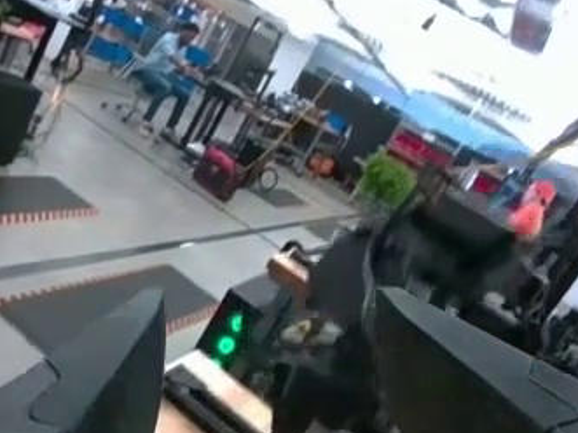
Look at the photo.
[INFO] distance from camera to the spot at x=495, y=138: 554 cm
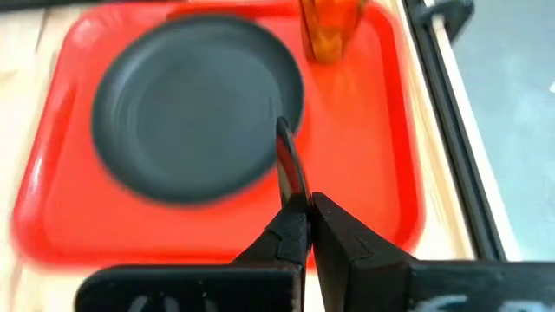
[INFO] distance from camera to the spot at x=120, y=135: 33 cm
